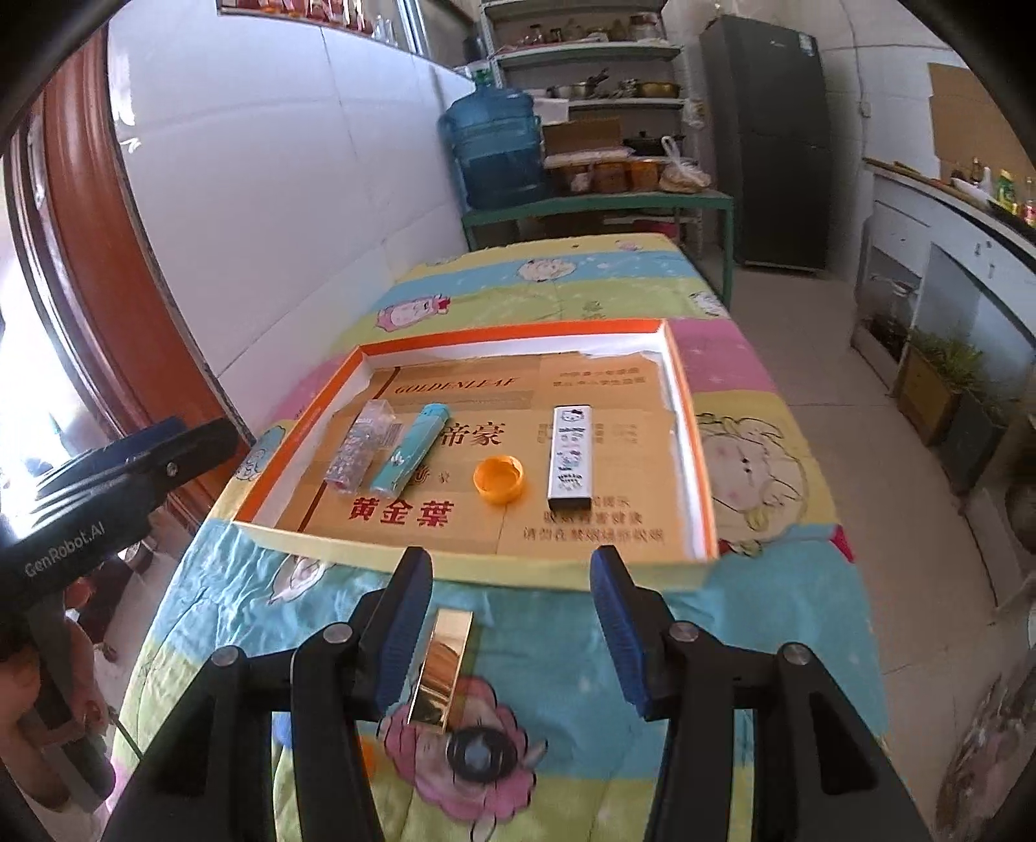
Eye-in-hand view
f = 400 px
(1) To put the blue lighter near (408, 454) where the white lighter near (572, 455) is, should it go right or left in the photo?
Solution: right
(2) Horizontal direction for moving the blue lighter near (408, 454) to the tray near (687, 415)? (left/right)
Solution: right
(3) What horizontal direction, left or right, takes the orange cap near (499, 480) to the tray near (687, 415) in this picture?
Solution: right
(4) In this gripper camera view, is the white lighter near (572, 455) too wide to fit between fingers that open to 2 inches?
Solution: no
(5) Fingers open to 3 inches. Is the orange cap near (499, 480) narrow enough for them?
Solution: yes
